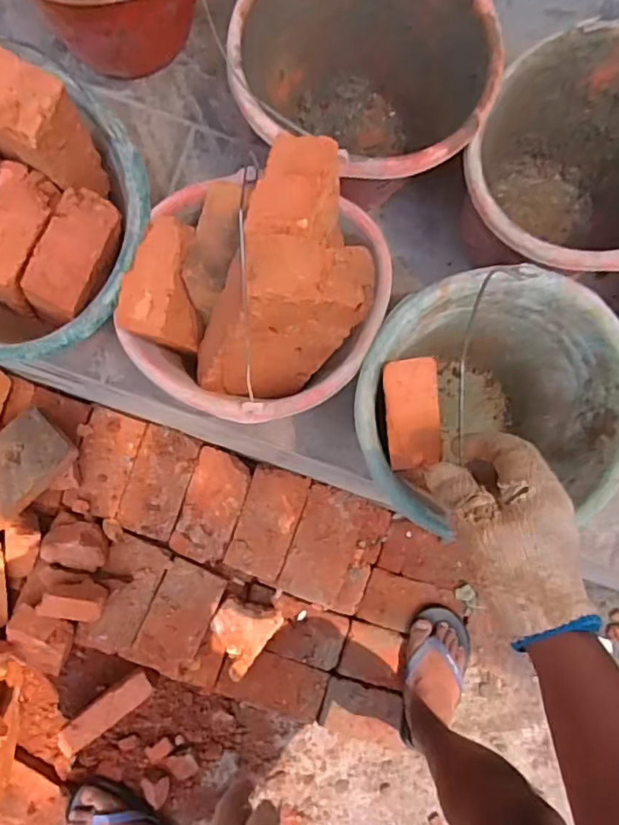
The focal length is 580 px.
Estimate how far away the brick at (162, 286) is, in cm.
54.4
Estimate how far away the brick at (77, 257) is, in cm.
51.6
